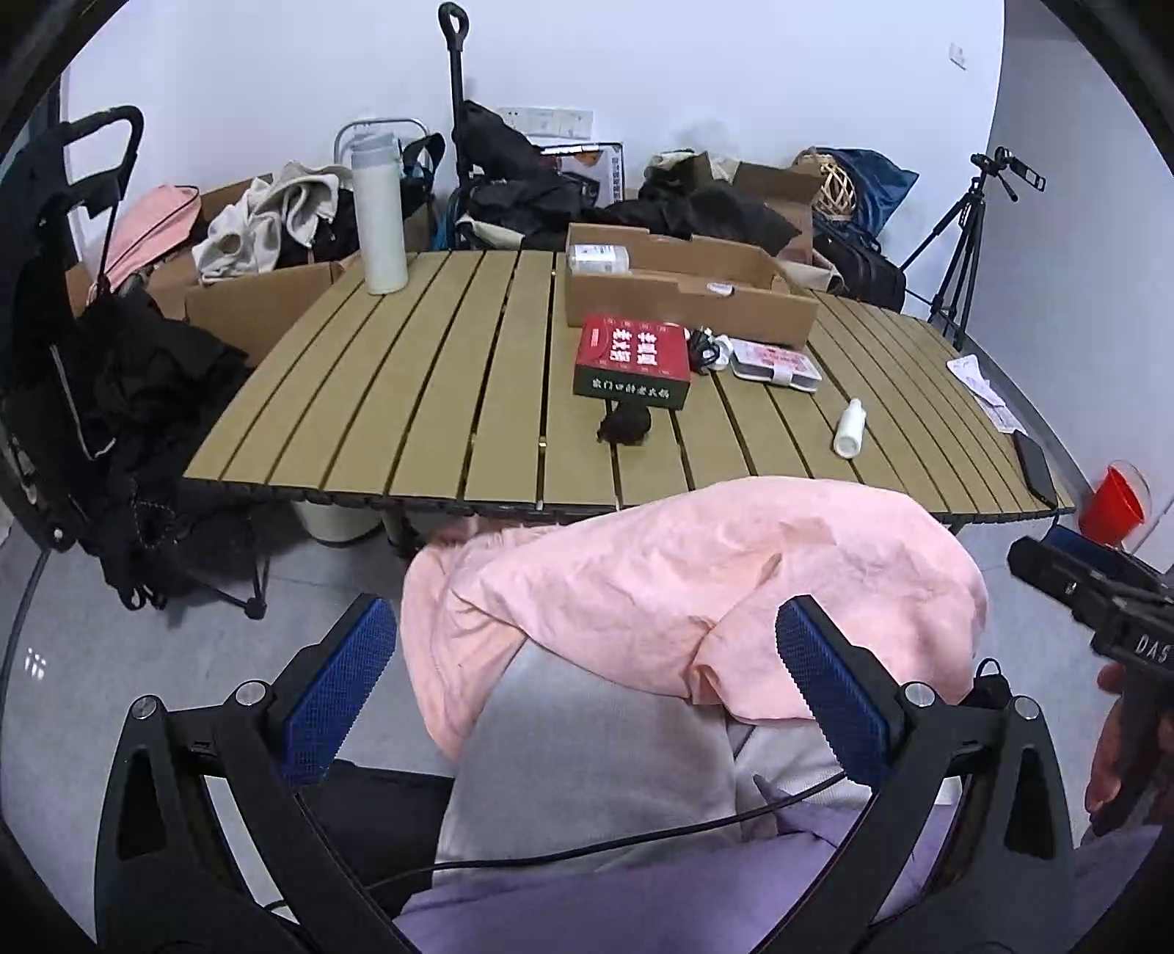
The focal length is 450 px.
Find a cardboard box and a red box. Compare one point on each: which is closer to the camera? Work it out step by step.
Cardboard box: pixel (739, 293), depth ≈ 47.3 cm
Red box: pixel (625, 359), depth ≈ 41.1 cm
Compare the depths: 41.1 < 47.3
Closer: red box
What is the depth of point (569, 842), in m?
0.157
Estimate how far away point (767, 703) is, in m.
0.191
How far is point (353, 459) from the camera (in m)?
0.338
